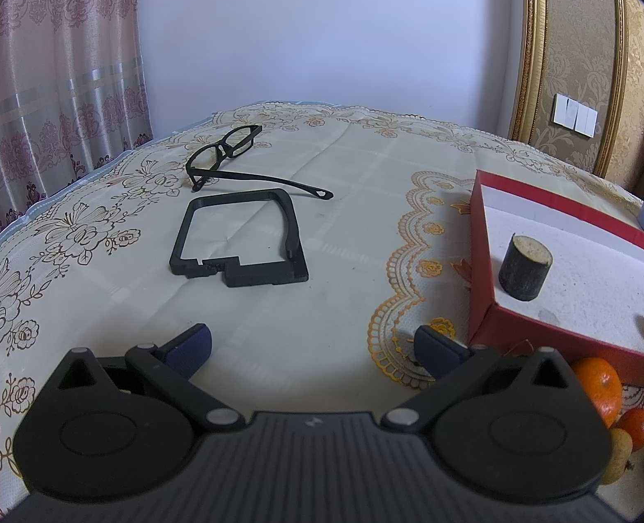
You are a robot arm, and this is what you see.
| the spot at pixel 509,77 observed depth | 62.0cm |
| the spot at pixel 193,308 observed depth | 16.4cm |
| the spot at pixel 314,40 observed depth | 70.9cm |
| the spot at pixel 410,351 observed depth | 14.8cm |
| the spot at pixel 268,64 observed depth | 76.9cm |
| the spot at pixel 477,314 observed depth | 14.4cm |
